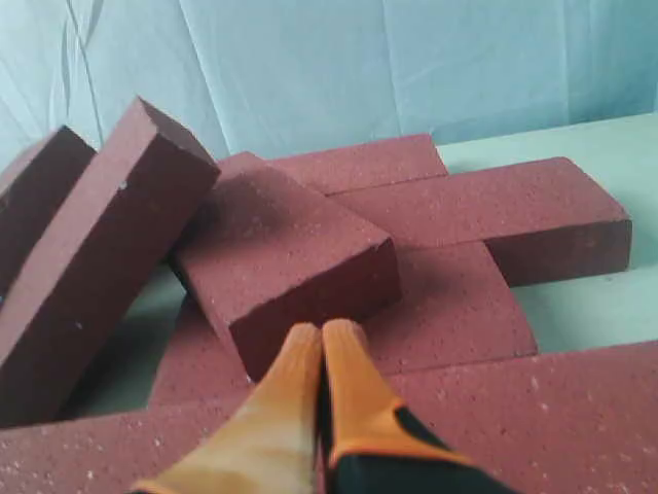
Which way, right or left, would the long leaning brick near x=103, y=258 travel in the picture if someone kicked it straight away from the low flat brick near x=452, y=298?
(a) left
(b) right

a

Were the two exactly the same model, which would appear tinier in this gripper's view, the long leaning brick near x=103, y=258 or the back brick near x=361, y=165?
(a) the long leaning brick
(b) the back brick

b

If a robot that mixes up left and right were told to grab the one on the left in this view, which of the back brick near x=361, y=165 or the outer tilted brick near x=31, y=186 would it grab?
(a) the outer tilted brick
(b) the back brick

b

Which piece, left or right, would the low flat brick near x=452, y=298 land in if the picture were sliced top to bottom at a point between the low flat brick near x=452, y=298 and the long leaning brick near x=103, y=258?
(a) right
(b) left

a

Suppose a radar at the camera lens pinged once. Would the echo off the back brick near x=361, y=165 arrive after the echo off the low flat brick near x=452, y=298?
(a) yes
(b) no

a

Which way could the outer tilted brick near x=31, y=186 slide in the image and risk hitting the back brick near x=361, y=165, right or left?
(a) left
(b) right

b

